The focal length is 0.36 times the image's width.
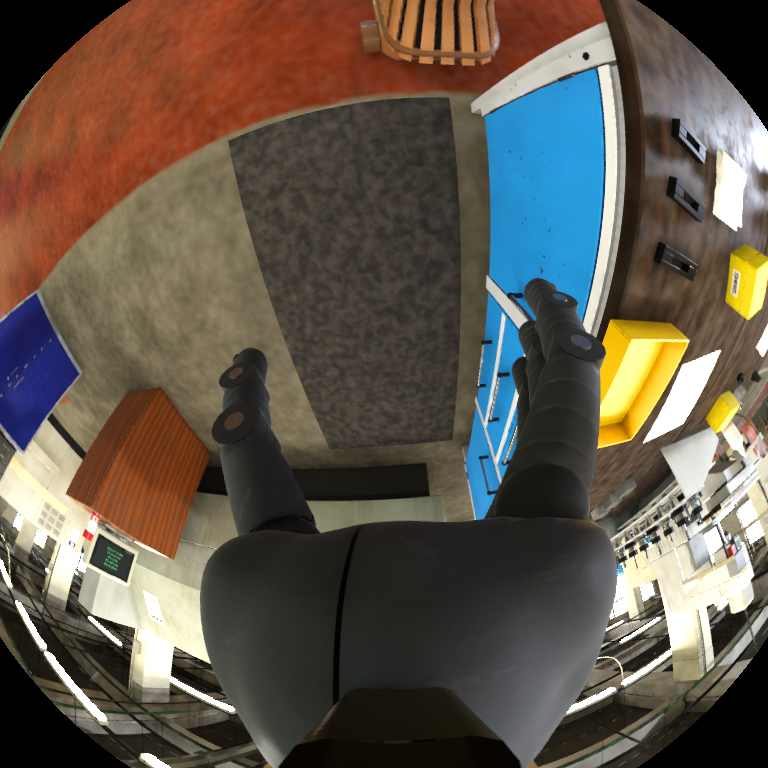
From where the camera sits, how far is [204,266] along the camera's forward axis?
3.336ft

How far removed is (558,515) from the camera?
3.5cm

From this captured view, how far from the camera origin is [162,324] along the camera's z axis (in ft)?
3.923

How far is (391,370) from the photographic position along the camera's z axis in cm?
142.2

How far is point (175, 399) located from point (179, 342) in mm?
555

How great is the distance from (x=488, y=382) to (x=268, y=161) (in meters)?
1.253

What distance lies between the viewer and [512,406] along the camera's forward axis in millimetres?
822

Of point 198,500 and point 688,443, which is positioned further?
point 198,500

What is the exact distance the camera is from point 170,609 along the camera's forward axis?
1.171 metres

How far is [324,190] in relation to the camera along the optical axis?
2.789 ft

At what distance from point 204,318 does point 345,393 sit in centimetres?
87.7

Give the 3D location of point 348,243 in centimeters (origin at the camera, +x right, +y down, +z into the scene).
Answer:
(-14.1, -55.7, 99.8)

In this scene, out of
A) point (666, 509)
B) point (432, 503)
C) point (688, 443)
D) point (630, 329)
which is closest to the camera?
point (630, 329)

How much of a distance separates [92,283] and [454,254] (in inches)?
82.76

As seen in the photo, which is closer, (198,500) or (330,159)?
(330,159)

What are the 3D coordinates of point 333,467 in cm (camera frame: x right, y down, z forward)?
(-38.9, 64.4, 204.9)

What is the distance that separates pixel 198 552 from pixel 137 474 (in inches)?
29.72

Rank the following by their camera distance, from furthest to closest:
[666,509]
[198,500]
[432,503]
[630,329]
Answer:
1. [198,500]
2. [432,503]
3. [666,509]
4. [630,329]

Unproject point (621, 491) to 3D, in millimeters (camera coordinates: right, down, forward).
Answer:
(871, 394, 698)

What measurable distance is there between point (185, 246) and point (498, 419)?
5.087 ft

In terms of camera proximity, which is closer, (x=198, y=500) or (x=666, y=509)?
(x=666, y=509)

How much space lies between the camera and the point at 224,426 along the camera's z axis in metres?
0.089

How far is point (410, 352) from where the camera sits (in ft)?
4.424
